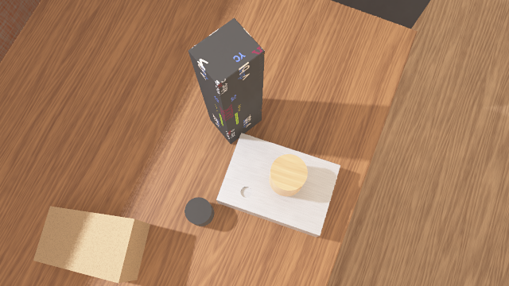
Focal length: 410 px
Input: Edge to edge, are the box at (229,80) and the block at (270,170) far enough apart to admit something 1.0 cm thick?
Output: No
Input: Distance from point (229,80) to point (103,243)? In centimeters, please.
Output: 27.7 cm
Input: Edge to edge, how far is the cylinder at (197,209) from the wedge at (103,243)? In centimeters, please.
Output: 5.7 cm
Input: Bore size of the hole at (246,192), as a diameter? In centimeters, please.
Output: 1.6 cm
